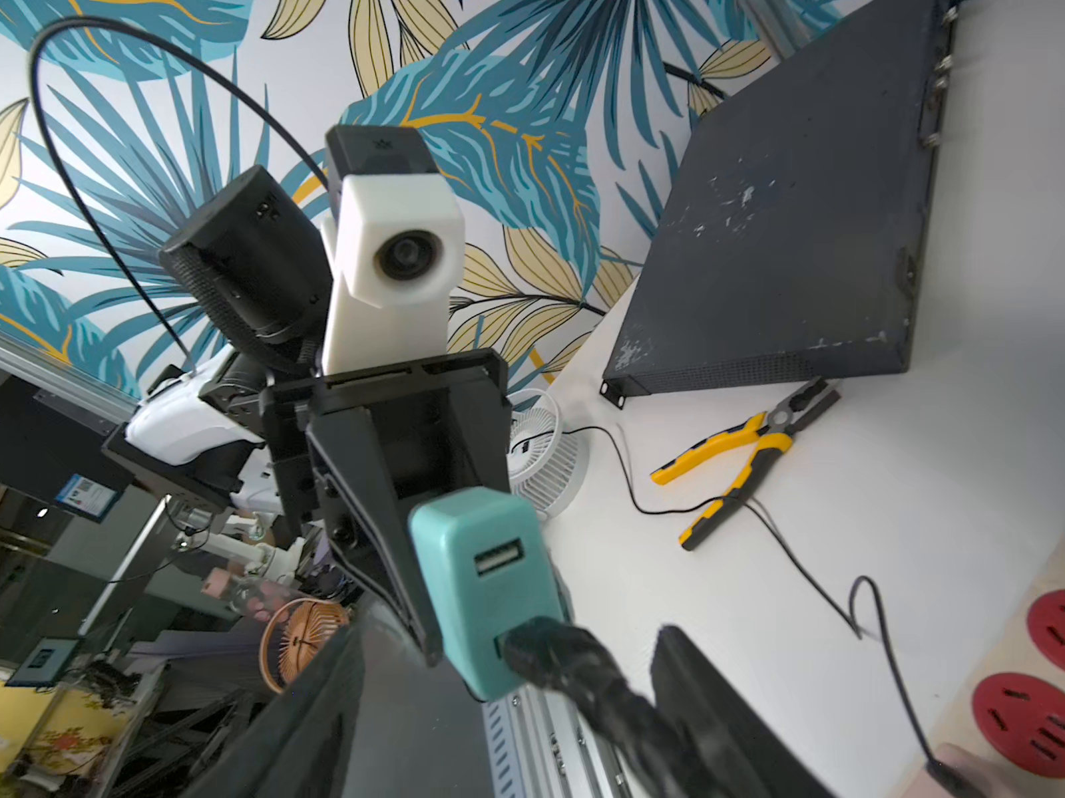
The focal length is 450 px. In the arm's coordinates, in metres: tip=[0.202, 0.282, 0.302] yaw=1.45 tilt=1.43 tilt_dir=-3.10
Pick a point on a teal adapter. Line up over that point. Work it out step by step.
Teal adapter: pixel (477, 533)
Going straight down, the gripper lands at: (520, 654)
Offset right in the picture ~ 0.002 m
Offset up in the picture ~ 0.019 m
Picture right, in the arm's axes = (cos(yaw), sin(yaw)) = (cos(1.45), sin(1.45)) = (0.121, 0.993)
Picture up, in the arm's axes = (-sin(yaw), cos(yaw)) = (-0.993, 0.121)
Move = offset right * picture right + offset up * picture up = 0.002 * (0.121, 0.993) + 0.019 * (-0.993, 0.121) = (-0.019, 0.004) m
Target = tip + move = (0.202, 0.282) + (-0.019, 0.004) = (0.183, 0.286) m
Length of the move = sqrt((-0.019)**2 + 0.004**2) = 0.019 m
Already lined up (within 0.02 m)? 0.019 < 0.02, so yes
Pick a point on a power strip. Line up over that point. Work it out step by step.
Power strip: pixel (1032, 724)
Going straight down, the gripper lands at: (520, 654)
Offset right in the picture ~ 0.060 m
Offset up in the picture ~ 0.029 m (measured parallel to the ground, though from here the point appears below the landing spot)
Picture right, in the arm's axes = (cos(yaw), sin(yaw)) = (cos(1.45), sin(1.45)) = (0.121, 0.993)
Picture up, in the arm's axes = (-sin(yaw), cos(yaw)) = (-0.993, 0.121)
Move = offset right * picture right + offset up * picture up = 0.060 * (0.121, 0.993) + 0.029 * (-0.993, 0.121) = (-0.022, 0.063) m
Target = tip + move = (0.202, 0.282) + (-0.022, 0.063) = (0.180, 0.345) m
Length of the move = sqrt((-0.022)**2 + 0.063**2) = 0.067 m
Already lined up (within 0.02 m)? 0.067 >= 0.02, so no
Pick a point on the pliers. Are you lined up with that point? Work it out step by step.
Pliers: pixel (770, 427)
Going straight down, the gripper lands at: (520, 654)
Offset right in the picture ~ 0.031 m
Offset up in the picture ~ 0.240 m
Picture right, in the arm's axes = (cos(yaw), sin(yaw)) = (cos(1.45), sin(1.45)) = (0.121, 0.993)
Picture up, in the arm's axes = (-sin(yaw), cos(yaw)) = (-0.993, 0.121)
Move = offset right * picture right + offset up * picture up = 0.031 * (0.121, 0.993) + 0.240 * (-0.993, 0.121) = (-0.235, 0.060) m
Target = tip + move = (0.202, 0.282) + (-0.235, 0.060) = (-0.033, 0.342) m
Length of the move = sqrt((-0.235)**2 + 0.060**2) = 0.243 m
Lined up (within 0.02 m)? 0.243 >= 0.02, so no
